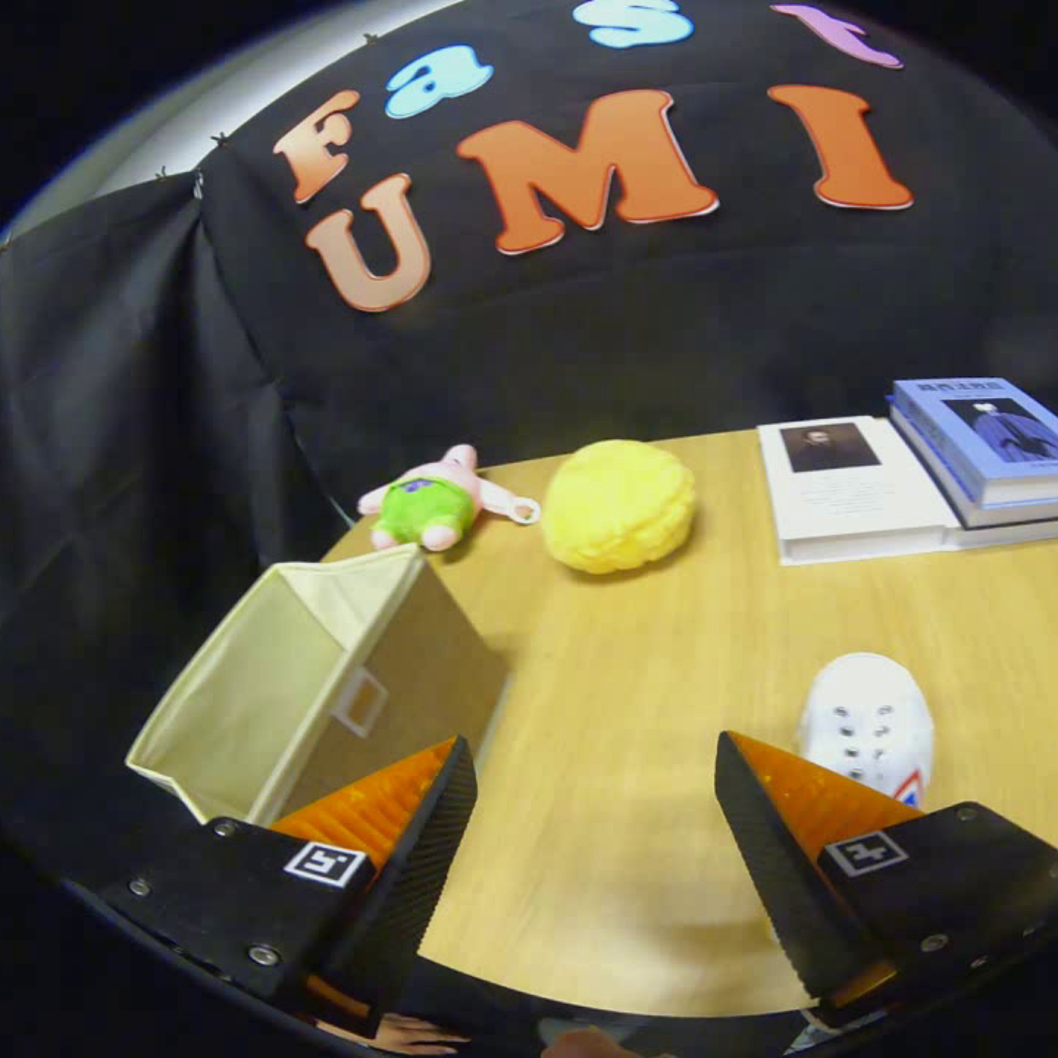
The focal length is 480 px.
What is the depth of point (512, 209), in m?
0.61
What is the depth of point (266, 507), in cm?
100.2
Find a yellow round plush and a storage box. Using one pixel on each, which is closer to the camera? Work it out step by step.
Yellow round plush: pixel (619, 497), depth ≈ 45.3 cm
Storage box: pixel (346, 670), depth ≈ 24.8 cm
Compare the depths: 24.8 < 45.3
Closer to the camera: storage box
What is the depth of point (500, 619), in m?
0.51
